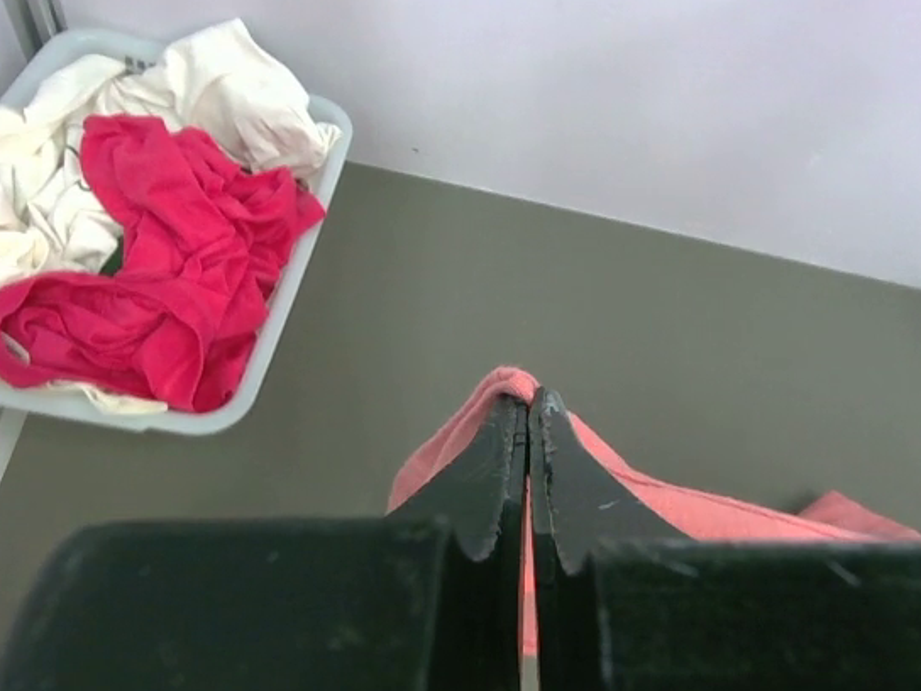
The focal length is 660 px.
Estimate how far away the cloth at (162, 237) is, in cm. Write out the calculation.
Physical size ≈ 20.1 cm
Endpoints: (89, 381), (211, 141)
Apparent size = √((211 - 89)² + (381 - 141)²) = 269 px
Distance = focal length × physical size / apparent size = 660 × 20.1 / 269 = 49.3 cm
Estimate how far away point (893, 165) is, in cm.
75.0
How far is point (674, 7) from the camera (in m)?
0.580
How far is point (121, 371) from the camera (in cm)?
45.5
